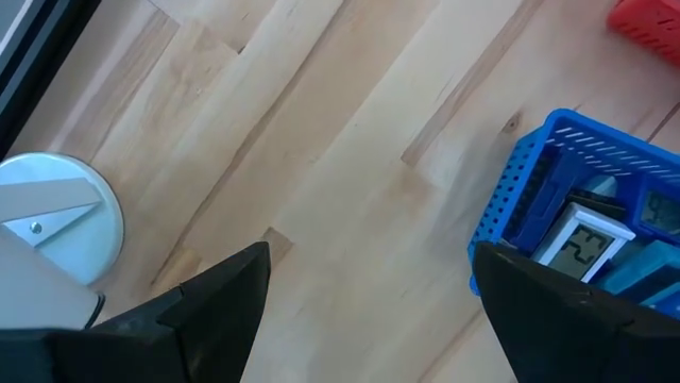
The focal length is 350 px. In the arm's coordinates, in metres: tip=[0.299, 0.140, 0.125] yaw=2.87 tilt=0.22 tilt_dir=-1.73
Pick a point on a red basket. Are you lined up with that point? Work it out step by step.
Red basket: at (645, 19)
Where the gripper would land: (363, 197)
Offset right in the picture ~ 0.168 m
Offset up in the picture ~ 0.110 m
Picture right, in the arm's axes = (cos(yaw), sin(yaw)) = (cos(2.87), sin(2.87)) = (-0.963, 0.268)
Picture up, in the arm's axes = (-sin(yaw), cos(yaw)) = (-0.268, -0.963)
Move = offset right * picture right + offset up * picture up = 0.168 * (-0.963, 0.268) + 0.110 * (-0.268, -0.963) = (-0.191, -0.061) m
Goal = tip + move = (0.299, 0.140) + (-0.191, -0.061) = (0.108, 0.079) m
Distance to move = sqrt((-0.191)**2 + (-0.061)**2) = 0.201 m
Lined up (within 0.02 m)? 0.201 >= 0.02, so no
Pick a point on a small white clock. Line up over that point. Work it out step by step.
Small white clock: at (587, 235)
Where the gripper would land: (363, 197)
Offset right in the picture ~ 0.135 m
Offset up in the picture ~ -0.019 m
Picture right, in the arm's axes = (cos(yaw), sin(yaw)) = (cos(2.87), sin(2.87)) = (-0.963, 0.268)
Picture up, in the arm's axes = (-sin(yaw), cos(yaw)) = (-0.268, -0.963)
Move = offset right * picture right + offset up * picture up = 0.135 * (-0.963, 0.268) + (-0.019) * (-0.268, -0.963) = (-0.125, 0.054) m
Goal = tip + move = (0.299, 0.140) + (-0.125, 0.054) = (0.174, 0.194) m
Distance to move = sqrt((-0.125)**2 + 0.054**2) = 0.136 m
Lined up before the move (within 0.02 m)? 0.136 >= 0.02, so no
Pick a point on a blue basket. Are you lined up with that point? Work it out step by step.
Blue basket: at (617, 154)
Where the gripper would land: (363, 197)
Offset right in the picture ~ 0.149 m
Offset up in the picture ~ 0.030 m
Picture right, in the arm's axes = (cos(yaw), sin(yaw)) = (cos(2.87), sin(2.87)) = (-0.963, 0.268)
Picture up, in the arm's axes = (-sin(yaw), cos(yaw)) = (-0.268, -0.963)
Move = offset right * picture right + offset up * picture up = 0.149 * (-0.963, 0.268) + 0.030 * (-0.268, -0.963) = (-0.152, 0.011) m
Goal = tip + move = (0.299, 0.140) + (-0.152, 0.011) = (0.147, 0.151) m
Distance to move = sqrt((-0.152)**2 + 0.011**2) = 0.152 m
Lined up (within 0.02 m)? 0.152 >= 0.02, so no
